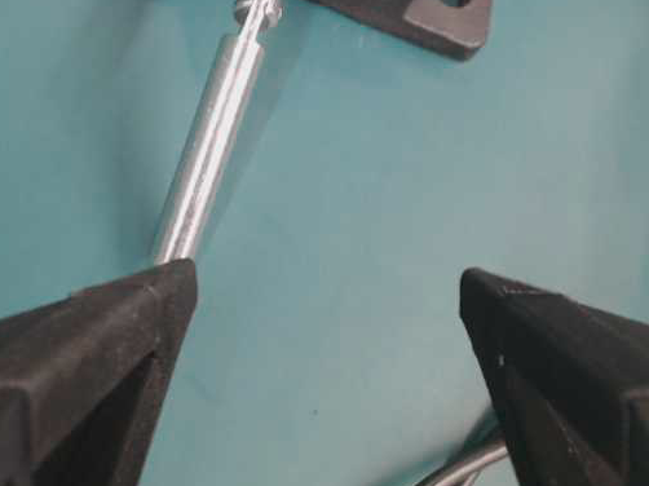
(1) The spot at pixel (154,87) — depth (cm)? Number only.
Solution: 23.4
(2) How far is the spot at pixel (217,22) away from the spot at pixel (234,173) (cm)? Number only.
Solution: 4.9
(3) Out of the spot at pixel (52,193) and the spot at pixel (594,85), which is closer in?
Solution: spot at pixel (52,193)
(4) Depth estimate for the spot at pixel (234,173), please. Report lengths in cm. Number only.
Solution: 23.6
